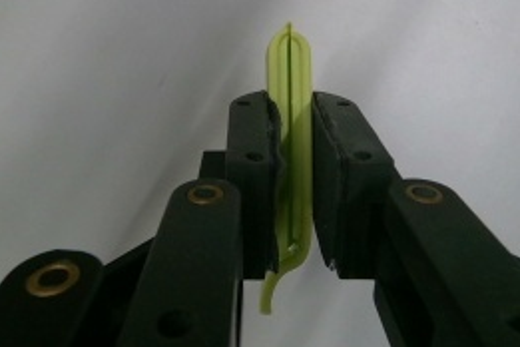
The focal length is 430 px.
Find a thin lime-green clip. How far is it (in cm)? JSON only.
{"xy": [287, 84], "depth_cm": 9.5}
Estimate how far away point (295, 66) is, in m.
0.093
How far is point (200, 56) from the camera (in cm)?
14.3
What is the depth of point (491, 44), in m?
0.140
